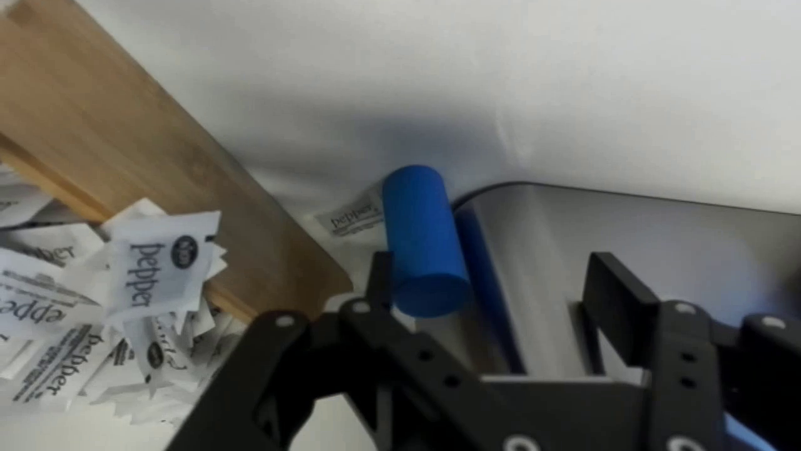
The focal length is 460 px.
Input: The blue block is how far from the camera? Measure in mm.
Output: 174
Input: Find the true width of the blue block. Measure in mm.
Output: 27
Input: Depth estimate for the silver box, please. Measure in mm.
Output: 219
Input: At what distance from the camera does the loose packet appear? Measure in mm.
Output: 224
